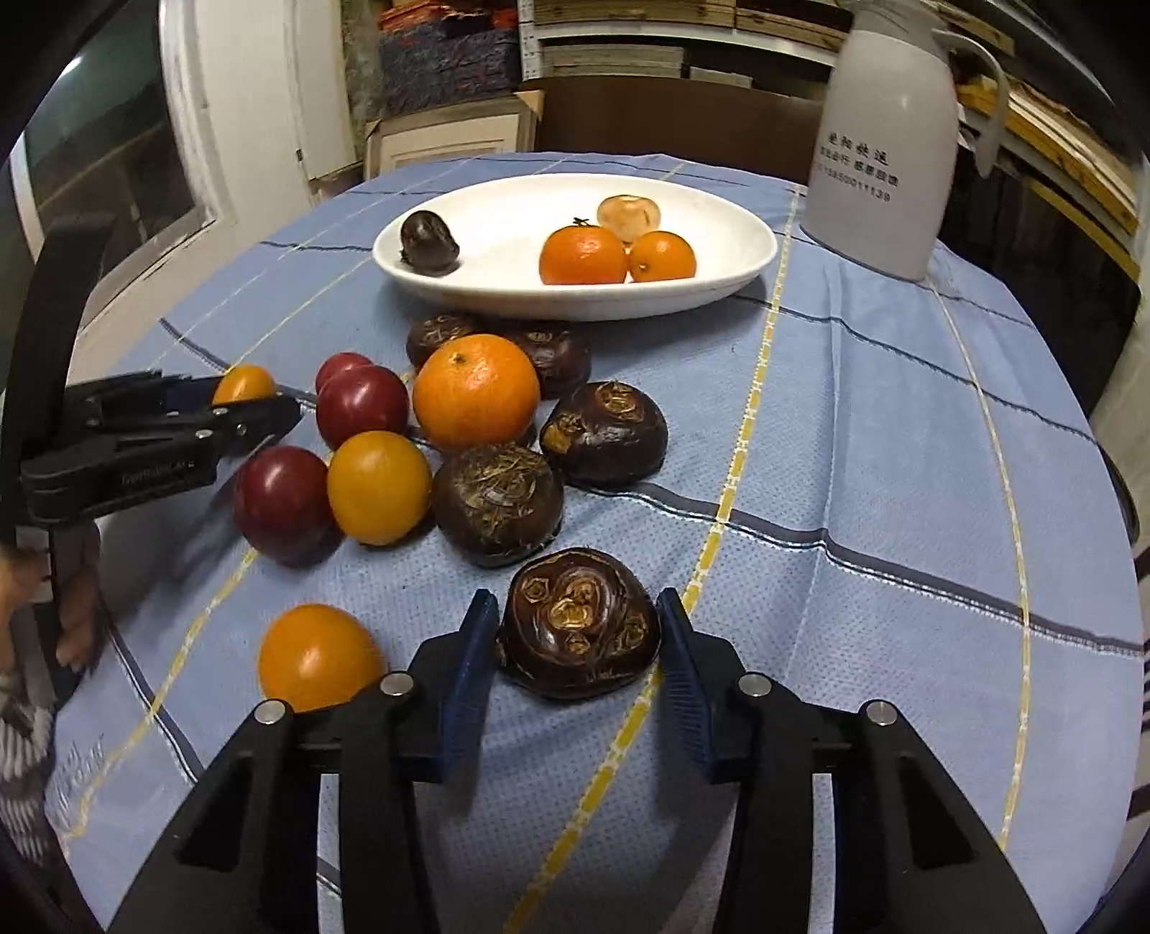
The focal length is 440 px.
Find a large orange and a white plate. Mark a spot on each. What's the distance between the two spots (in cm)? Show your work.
Large orange: pixel (476, 390), depth ≈ 14.1 cm
White plate: pixel (501, 222), depth ≈ 30.4 cm
Offset in the image plane ≈ 18.3 cm
Depth offset = 30.4 - 14.1 = 16.3 cm
Straight-line distance = sqrt(offset in the image plane^2 + depth offset^2) = sqrt(18.3^2 + 16.3^2) = 24.5 cm
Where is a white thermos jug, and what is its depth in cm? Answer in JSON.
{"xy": [848, 205], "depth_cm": 27.1}
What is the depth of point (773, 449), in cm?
16.7
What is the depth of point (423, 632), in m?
0.125
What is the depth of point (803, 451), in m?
0.165
